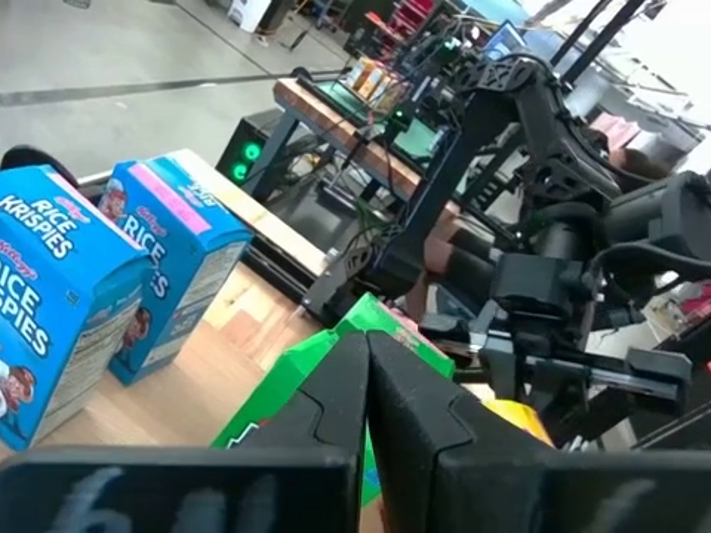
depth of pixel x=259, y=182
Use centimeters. 201.8 cm
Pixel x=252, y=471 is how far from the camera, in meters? 0.034 m
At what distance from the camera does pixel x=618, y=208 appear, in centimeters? 38.1 cm
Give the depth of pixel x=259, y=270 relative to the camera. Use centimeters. 72.3 cm
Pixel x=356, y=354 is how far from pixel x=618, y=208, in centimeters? 35.9 cm
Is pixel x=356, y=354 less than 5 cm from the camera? No
